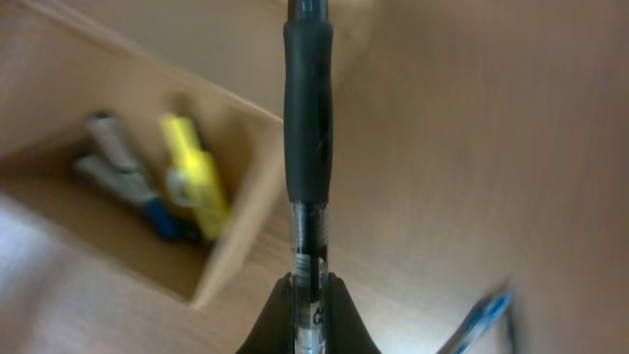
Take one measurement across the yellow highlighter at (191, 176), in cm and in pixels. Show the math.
True span ≈ 12.3 cm
Edge pixels: (171, 115), (212, 239)
Apparent span = sqrt((212 - 171)^2 + (239 - 115)^2) = 131 px
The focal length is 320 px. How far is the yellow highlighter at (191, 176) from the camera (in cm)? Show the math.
Depth = focal length * true span / apparent span = 320 * 12.3 / 131 = 30.0 cm
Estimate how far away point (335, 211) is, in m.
0.301
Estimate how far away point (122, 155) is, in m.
0.302
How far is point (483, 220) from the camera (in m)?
0.294
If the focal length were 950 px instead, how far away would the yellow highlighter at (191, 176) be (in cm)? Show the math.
Depth = focal length * true span / apparent span = 950 * 12.3 / 131 = 89.2 cm
